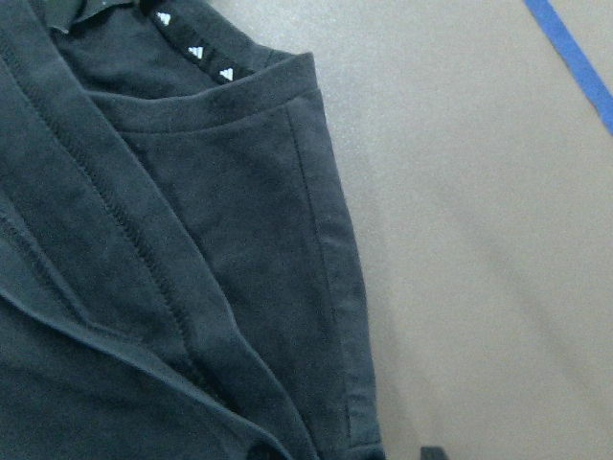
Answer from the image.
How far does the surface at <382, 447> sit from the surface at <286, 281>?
about 2.6 inches
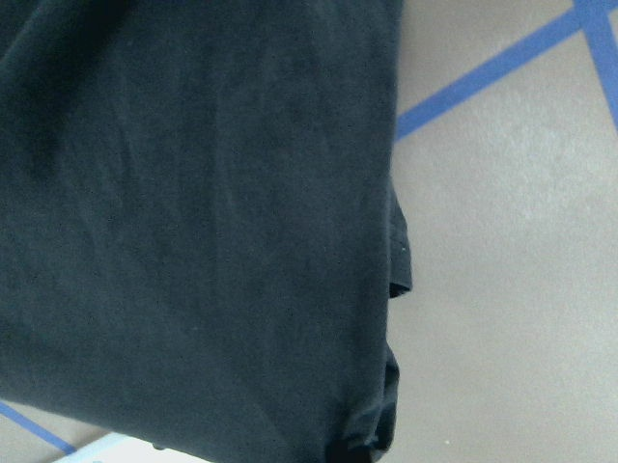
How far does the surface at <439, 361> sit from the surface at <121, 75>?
about 9.0 inches
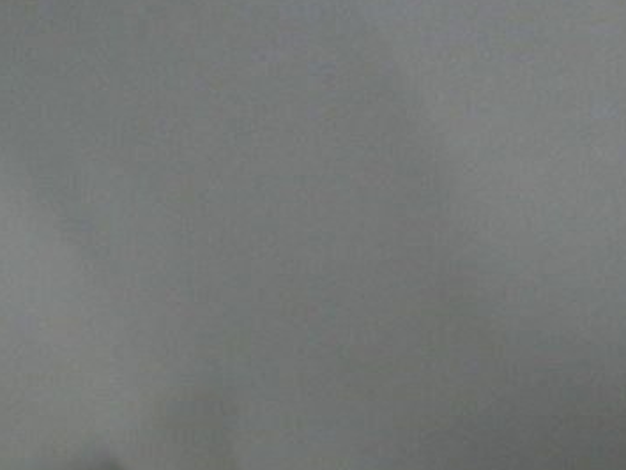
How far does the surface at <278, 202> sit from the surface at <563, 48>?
about 4.0 inches
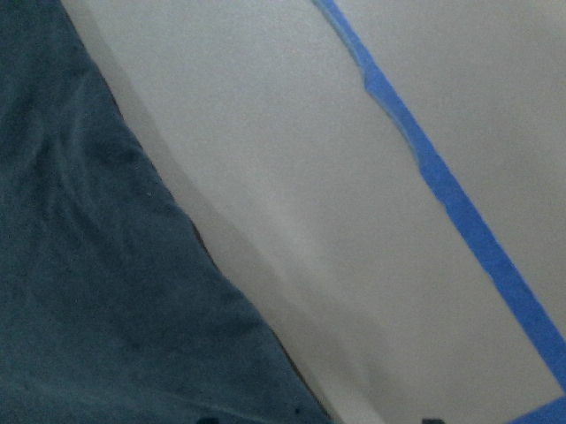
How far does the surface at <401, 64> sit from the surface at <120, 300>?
about 6.2 inches
